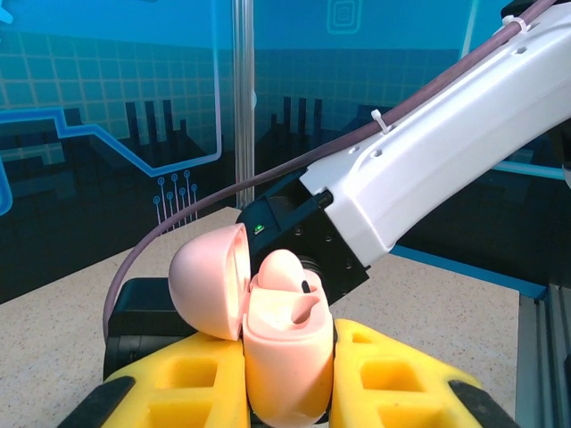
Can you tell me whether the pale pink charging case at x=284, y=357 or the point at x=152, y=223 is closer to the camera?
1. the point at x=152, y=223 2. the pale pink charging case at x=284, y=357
2
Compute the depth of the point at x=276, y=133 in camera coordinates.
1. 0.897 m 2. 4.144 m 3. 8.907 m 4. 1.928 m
1
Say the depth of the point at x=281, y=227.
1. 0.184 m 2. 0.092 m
1
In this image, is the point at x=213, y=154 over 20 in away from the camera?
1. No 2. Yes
2
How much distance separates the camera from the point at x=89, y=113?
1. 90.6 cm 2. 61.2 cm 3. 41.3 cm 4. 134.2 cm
2
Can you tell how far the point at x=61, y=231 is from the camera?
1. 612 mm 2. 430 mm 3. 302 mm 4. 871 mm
1
